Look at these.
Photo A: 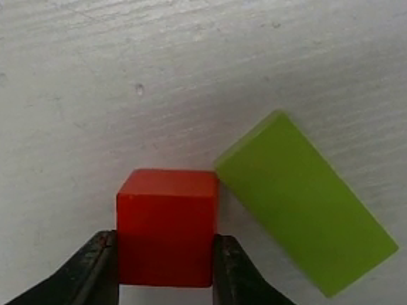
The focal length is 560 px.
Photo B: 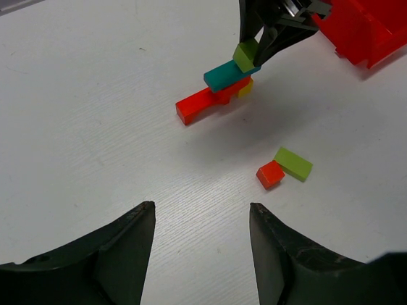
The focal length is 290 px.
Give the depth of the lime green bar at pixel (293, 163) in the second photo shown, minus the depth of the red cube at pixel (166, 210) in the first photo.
23.8 centimetres.

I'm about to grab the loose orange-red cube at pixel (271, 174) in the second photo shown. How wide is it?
3.3 centimetres.

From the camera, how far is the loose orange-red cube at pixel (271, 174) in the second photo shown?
36.1 centimetres.

